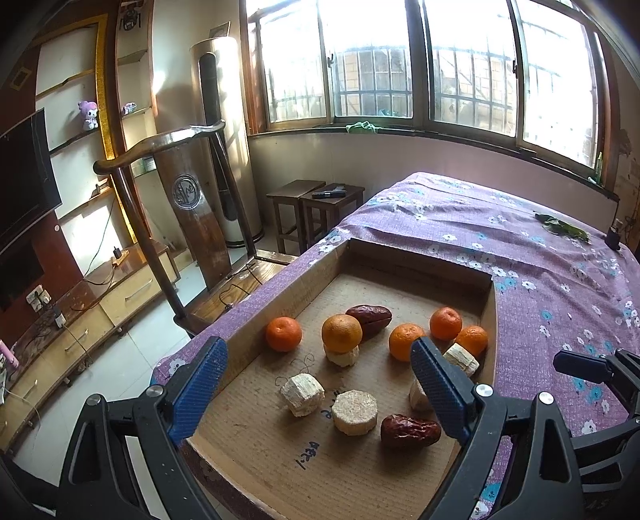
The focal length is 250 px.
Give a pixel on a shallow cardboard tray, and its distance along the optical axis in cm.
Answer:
[283, 299], 24.8 cm

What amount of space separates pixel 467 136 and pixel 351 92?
87.0cm

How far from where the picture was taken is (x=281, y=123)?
68.67 inches

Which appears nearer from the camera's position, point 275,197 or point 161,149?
point 161,149

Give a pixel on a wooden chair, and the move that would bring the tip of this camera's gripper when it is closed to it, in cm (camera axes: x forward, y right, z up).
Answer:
[192, 208], offset (50.6, -37.4, 21.5)

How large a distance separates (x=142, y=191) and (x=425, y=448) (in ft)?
6.806

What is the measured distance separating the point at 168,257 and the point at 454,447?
1.680 metres

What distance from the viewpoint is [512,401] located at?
5.6 cm

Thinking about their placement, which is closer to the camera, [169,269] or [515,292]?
[515,292]

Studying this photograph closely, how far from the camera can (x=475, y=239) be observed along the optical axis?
39.0cm

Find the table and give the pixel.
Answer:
(560, 280)

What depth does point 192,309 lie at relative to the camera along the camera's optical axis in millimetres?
671

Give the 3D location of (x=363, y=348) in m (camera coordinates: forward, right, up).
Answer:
(0.223, 0.041, -0.074)

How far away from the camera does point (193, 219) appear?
64.1 cm

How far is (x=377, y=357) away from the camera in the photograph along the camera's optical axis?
212mm

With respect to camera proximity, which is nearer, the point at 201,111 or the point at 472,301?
the point at 472,301

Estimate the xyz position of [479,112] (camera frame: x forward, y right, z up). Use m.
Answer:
(1.053, 0.995, 0.980)

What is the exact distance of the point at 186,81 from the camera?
1228 millimetres

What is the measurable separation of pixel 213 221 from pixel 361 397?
2.294 feet

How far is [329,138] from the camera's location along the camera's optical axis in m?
1.475
